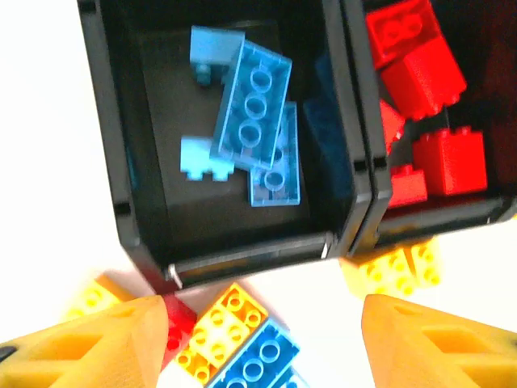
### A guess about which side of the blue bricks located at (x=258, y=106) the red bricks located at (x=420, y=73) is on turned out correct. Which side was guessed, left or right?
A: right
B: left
A

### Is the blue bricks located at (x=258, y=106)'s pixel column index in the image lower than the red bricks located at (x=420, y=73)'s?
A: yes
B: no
A

